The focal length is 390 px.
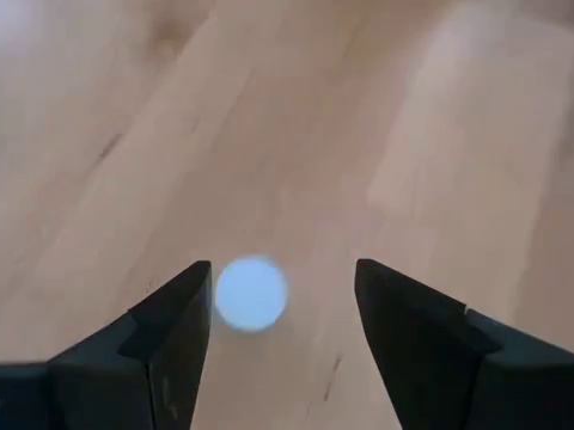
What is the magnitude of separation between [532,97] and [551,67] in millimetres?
31

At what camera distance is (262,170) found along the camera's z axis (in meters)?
0.226

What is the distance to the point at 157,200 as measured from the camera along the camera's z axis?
0.696 feet

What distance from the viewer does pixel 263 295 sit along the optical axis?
14.3 cm

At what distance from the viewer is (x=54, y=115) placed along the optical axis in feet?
0.724

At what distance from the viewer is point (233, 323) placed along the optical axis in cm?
13.9

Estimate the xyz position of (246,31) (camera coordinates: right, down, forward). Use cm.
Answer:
(-2.7, -12.3, 25.6)

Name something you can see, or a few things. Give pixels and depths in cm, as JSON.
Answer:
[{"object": "white-capped bottle", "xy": [250, 293], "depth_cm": 14.3}]

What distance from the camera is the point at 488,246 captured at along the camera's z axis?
0.227 m

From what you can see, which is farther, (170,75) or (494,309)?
(170,75)

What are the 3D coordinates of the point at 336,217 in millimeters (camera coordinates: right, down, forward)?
(27, 2, 222)

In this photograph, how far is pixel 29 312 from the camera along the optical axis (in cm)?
18.5

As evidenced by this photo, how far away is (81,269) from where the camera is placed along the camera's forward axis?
195 millimetres

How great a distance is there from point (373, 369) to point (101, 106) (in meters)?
0.214

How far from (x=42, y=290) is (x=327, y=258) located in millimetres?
150

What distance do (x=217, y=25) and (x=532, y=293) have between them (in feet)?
0.821

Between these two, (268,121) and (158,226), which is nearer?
(158,226)

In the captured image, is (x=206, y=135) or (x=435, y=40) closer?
(x=206, y=135)
